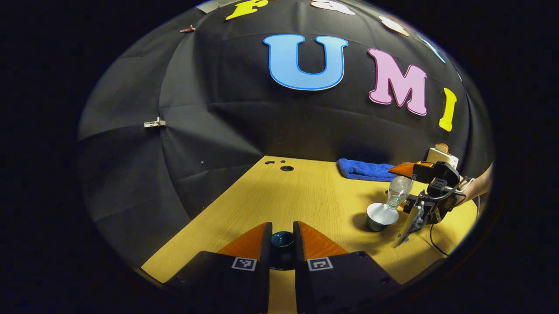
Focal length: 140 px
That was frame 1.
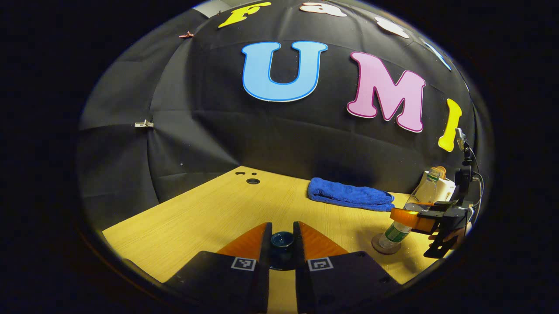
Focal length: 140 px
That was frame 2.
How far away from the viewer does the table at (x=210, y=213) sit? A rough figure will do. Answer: 12 in
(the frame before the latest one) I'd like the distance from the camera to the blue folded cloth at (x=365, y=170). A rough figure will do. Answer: 20 in
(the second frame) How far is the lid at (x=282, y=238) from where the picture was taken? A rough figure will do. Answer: 4 in
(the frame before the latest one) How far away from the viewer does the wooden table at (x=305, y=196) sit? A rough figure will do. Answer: 15 in
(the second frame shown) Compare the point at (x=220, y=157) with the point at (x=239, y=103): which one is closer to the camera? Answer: The point at (x=239, y=103)
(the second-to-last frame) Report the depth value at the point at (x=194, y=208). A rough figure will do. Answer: 22 in
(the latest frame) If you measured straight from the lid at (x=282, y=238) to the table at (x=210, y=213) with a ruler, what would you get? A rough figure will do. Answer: 11 in
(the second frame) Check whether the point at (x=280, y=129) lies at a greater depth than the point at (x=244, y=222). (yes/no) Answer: Yes
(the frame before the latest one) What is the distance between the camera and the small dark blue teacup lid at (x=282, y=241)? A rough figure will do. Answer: 4 in
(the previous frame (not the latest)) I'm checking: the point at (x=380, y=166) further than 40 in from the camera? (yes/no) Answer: No
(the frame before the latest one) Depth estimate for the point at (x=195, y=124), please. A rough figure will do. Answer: 21 in
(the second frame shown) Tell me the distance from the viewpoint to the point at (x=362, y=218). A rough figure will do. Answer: 13 in
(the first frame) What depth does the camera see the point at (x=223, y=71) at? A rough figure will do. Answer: 18 in
